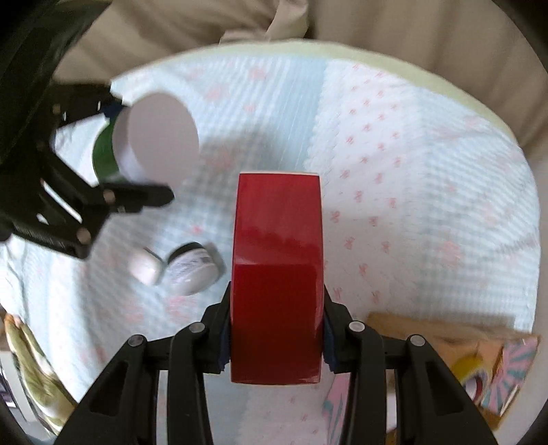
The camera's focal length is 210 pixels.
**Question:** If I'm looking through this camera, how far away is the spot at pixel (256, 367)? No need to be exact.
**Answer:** 3 inches.

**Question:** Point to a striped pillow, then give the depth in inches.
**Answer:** I can't tell, because I don't see any striped pillow.

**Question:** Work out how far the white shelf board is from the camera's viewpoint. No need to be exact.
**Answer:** I can't tell, because I don't see any white shelf board.

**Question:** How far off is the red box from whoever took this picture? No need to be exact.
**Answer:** 4 inches.

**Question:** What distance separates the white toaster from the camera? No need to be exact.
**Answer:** I can't see the white toaster here.

